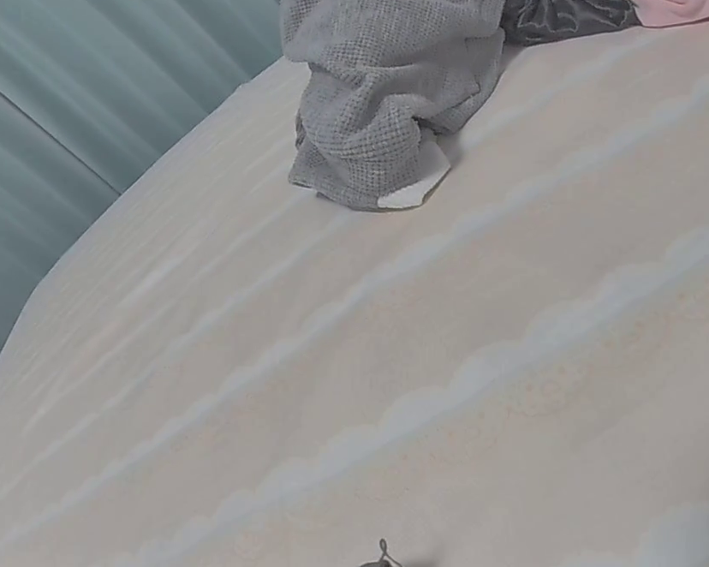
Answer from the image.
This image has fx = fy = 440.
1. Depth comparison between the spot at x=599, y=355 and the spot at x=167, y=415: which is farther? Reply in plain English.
The spot at x=167, y=415 is further.
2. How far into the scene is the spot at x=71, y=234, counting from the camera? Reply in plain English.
Roughly 147.0cm from the viewpoint.
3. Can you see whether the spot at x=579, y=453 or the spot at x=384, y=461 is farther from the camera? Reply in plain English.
The spot at x=384, y=461 is farther.
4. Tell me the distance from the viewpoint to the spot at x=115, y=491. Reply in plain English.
21.3cm, roughly.
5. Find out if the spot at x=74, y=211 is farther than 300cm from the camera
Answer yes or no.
No.
